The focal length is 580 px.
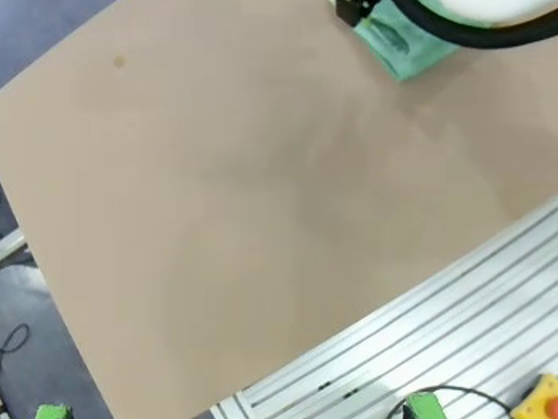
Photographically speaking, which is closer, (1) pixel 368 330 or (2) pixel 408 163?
(2) pixel 408 163

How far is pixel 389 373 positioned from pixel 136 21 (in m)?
0.648

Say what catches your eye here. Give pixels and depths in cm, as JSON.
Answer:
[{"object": "folded towel", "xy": [411, 43], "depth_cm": 73.9}]

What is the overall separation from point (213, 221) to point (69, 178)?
0.233 metres

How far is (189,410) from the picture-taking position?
2.360ft

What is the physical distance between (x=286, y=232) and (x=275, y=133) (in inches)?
5.26

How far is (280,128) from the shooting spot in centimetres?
76.7

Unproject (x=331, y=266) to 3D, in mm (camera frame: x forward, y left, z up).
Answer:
(723, -66, -70)

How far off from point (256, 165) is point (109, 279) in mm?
254

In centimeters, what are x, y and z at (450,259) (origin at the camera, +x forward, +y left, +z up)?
(69.8, -21.3, -6.0)

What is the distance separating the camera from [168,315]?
748 millimetres

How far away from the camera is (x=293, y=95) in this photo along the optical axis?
30.41 inches

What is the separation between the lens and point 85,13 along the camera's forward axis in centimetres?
190.3

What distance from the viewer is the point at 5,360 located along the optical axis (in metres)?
1.749

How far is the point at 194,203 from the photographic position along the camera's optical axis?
0.770 meters

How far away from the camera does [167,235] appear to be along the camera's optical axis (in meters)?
0.768

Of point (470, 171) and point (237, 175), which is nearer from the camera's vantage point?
point (470, 171)
